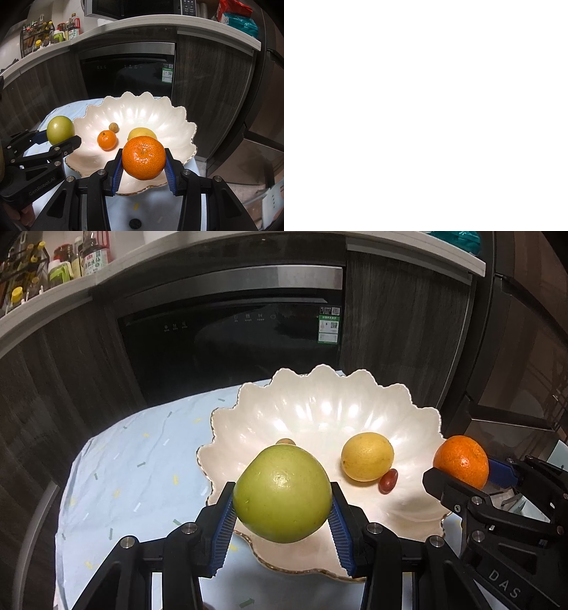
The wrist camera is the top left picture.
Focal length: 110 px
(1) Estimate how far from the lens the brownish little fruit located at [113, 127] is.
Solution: 27.5 centimetres
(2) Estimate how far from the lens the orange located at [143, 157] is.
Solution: 9.0 centimetres
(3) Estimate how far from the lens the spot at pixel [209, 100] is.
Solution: 40.0 centimetres
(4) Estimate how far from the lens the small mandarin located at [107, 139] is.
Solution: 22.8 centimetres
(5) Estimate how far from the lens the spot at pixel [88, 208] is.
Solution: 4.0 centimetres
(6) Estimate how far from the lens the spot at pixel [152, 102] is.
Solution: 31.1 centimetres
